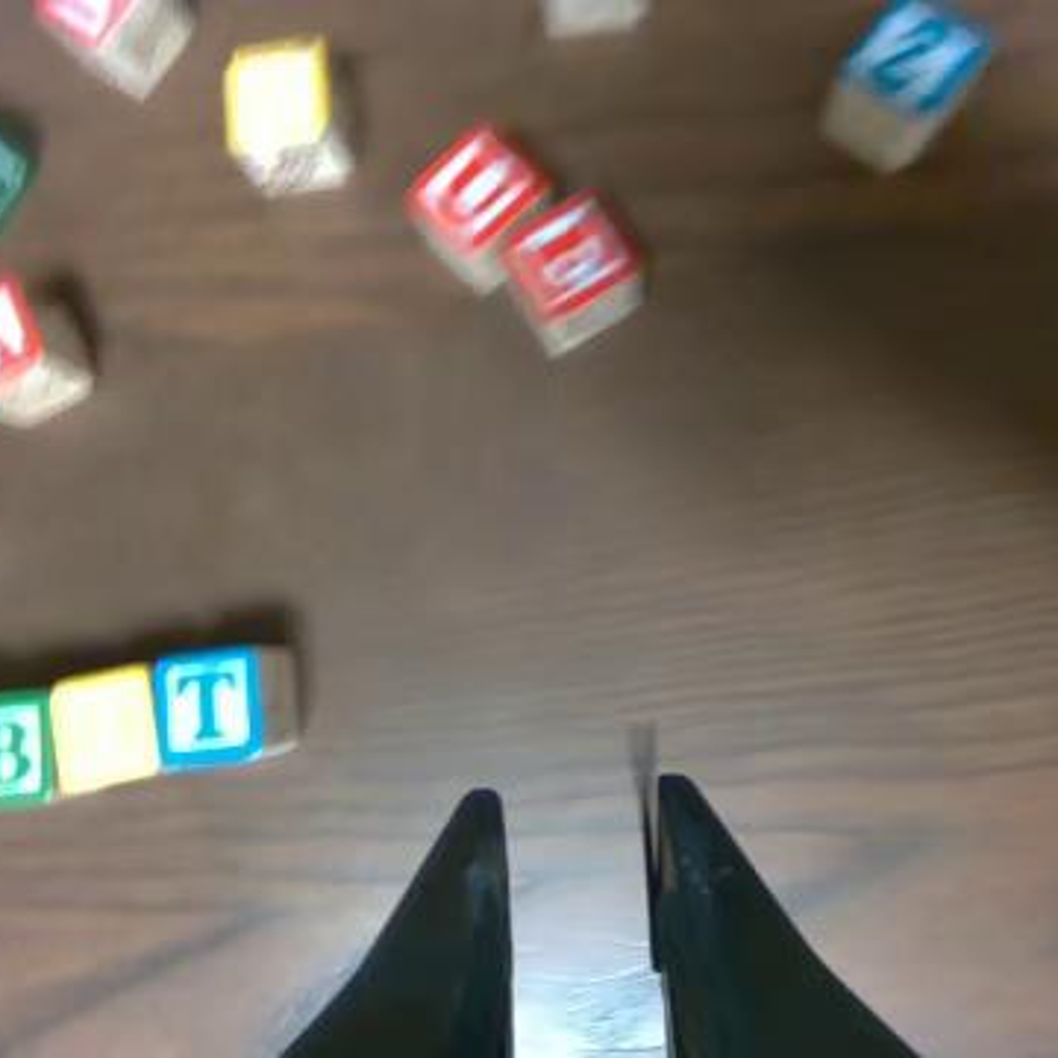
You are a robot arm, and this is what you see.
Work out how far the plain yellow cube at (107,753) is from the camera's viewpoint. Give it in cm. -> Approx. 26.8 centimetres
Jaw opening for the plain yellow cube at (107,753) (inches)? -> Approx. 1.2 inches
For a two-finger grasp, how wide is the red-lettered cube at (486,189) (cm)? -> Approx. 3.7 centimetres
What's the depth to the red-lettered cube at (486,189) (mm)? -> Approx. 280 millimetres
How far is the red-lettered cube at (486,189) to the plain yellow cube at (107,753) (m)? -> Approx. 0.195 metres
